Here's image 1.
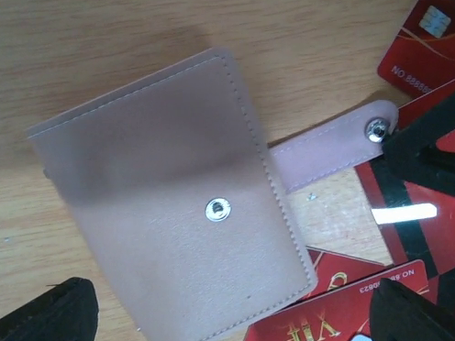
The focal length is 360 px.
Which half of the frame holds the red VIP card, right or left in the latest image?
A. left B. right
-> B. right
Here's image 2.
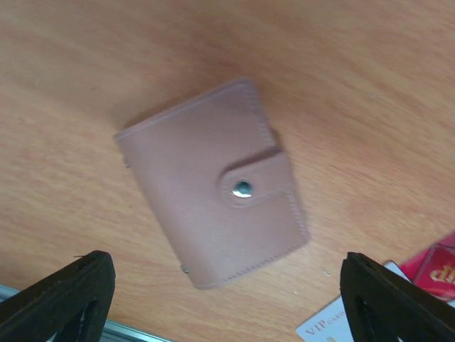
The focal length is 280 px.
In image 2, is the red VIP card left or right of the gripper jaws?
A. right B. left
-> A. right
